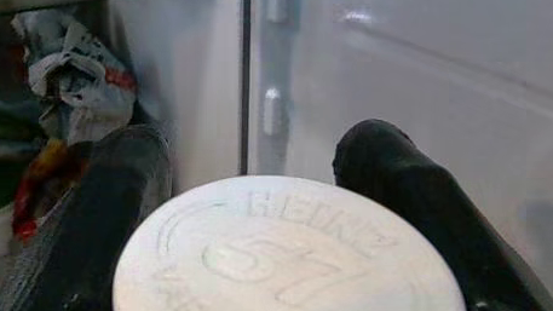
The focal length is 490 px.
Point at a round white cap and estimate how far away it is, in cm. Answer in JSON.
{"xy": [271, 292], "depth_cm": 5.5}
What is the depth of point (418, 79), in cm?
23.5
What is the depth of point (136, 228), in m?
0.065
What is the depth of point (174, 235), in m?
0.061
